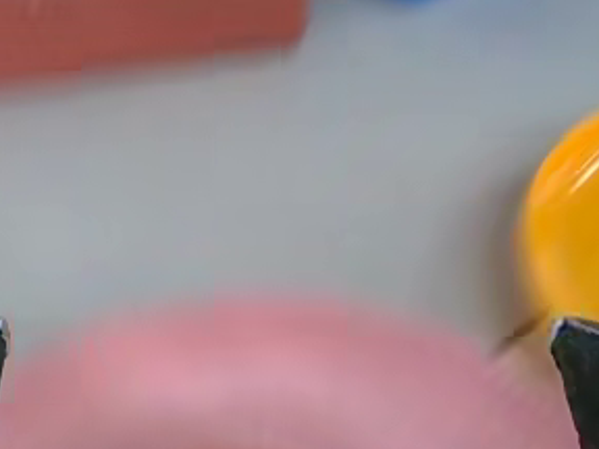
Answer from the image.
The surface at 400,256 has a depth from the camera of 30.0 centimetres.
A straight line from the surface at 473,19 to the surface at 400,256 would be 19.2 centimetres long.
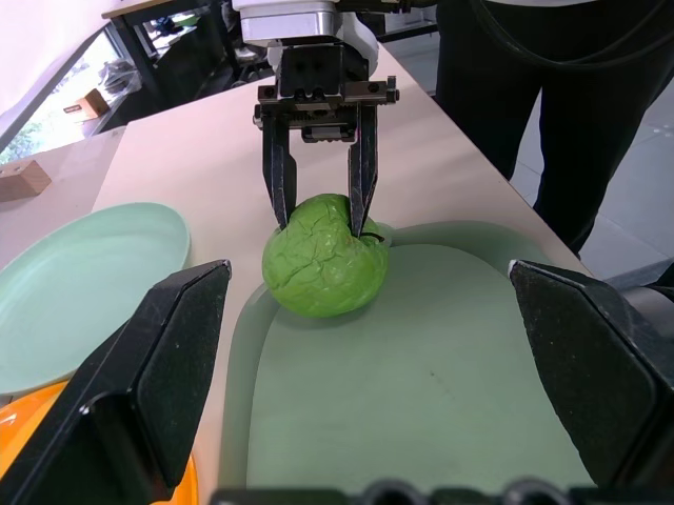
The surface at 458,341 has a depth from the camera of 23.5 centimetres.
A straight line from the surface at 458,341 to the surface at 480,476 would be 7.1 centimetres long.
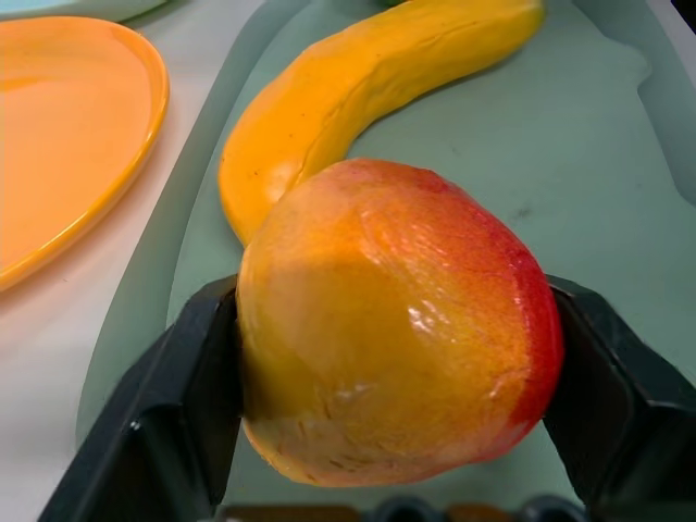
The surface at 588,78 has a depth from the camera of 17.8 centimetres.
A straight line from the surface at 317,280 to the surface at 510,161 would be 11.6 centimetres long.
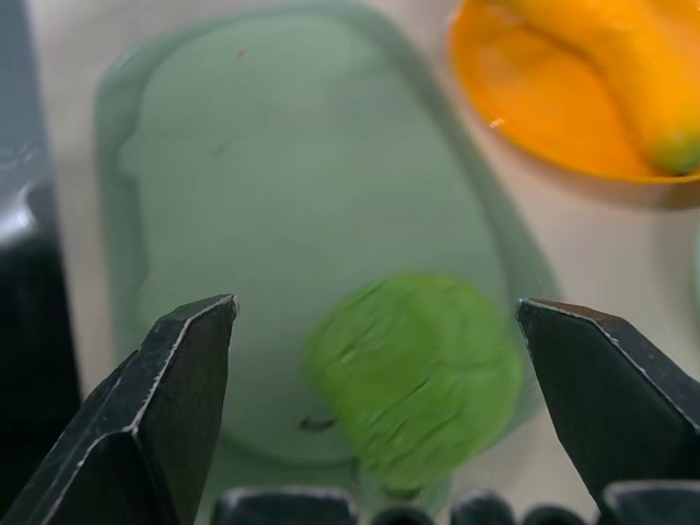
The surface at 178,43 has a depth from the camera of 28.8 centimetres.
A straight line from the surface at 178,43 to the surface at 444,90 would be 17.9 centimetres long.
